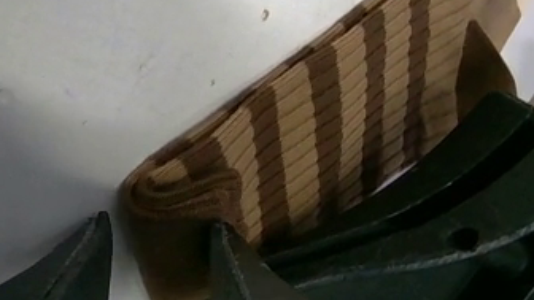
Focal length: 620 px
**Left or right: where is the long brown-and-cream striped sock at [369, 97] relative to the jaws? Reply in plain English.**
In the photo, the long brown-and-cream striped sock at [369, 97] is found to the right of the gripper.

